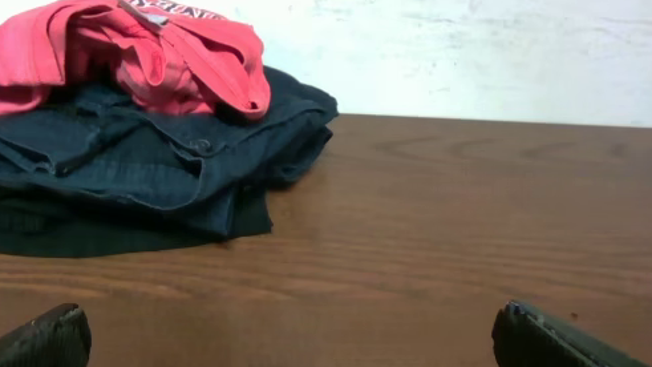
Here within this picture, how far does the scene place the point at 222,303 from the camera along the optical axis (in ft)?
1.02

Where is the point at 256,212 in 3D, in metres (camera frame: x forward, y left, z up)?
(0.371, 0.060, -0.024)

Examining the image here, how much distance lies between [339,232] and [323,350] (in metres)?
0.13

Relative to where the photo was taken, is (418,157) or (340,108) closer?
(418,157)

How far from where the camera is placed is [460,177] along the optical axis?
1.669ft

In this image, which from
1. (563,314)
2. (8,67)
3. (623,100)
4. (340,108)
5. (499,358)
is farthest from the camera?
(623,100)

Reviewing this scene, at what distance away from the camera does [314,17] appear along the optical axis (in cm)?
55.1

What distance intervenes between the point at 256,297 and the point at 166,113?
0.15 meters

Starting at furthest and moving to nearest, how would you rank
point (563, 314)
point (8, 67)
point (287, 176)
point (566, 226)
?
point (566, 226)
point (287, 176)
point (563, 314)
point (8, 67)

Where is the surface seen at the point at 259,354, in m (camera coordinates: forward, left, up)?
(0.280, 0.044, -0.111)

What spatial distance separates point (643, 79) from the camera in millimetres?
662

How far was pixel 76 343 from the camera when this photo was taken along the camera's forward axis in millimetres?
87

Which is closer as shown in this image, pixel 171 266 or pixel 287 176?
pixel 171 266

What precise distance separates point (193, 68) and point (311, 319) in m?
0.20

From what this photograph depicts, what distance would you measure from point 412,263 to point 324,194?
0.12 meters

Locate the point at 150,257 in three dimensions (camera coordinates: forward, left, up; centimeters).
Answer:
(34.0, 14.2, -5.9)

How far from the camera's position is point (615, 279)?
38.9 centimetres

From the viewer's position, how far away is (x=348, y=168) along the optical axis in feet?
1.63

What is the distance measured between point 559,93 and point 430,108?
193 mm

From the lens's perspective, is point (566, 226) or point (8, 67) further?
point (566, 226)

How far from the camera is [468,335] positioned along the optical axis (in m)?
0.32

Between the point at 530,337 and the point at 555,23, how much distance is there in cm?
62.9

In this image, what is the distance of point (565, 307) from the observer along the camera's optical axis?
0.35 metres
